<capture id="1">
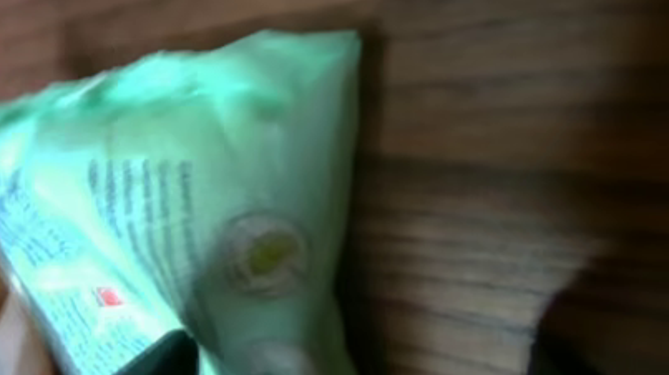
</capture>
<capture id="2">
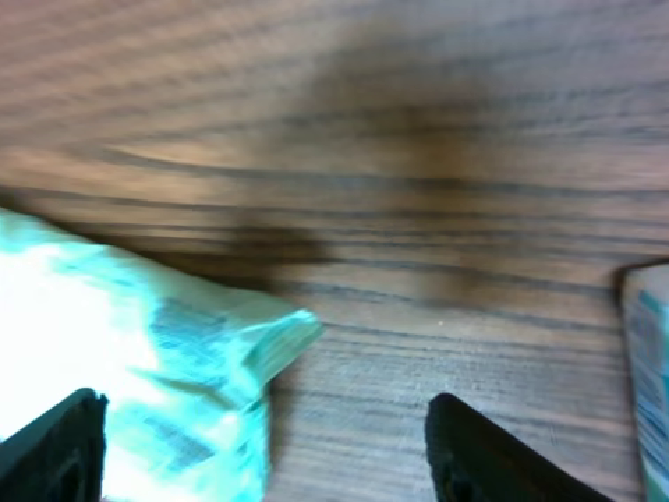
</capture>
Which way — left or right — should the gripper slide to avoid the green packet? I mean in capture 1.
right
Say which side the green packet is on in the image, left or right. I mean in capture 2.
left
